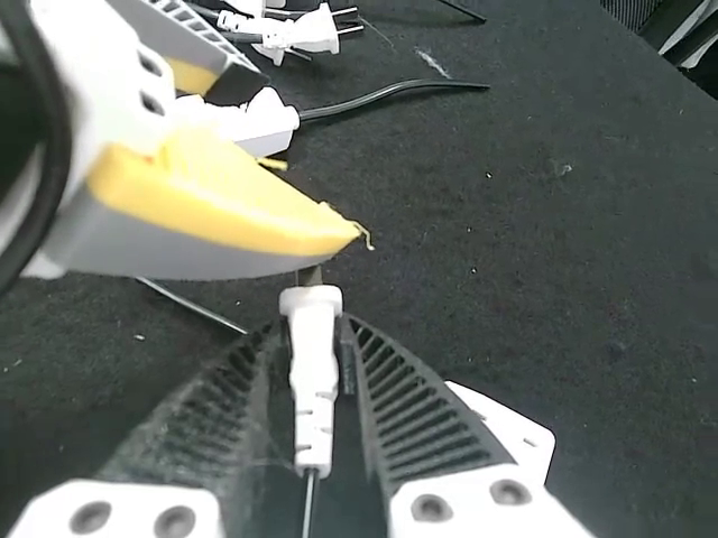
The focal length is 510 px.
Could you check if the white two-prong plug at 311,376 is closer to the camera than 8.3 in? yes
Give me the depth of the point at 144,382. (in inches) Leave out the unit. 7.6
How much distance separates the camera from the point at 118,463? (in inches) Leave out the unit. 3.2
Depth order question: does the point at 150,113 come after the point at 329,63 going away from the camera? no
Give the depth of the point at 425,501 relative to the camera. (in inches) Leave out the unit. 3.0
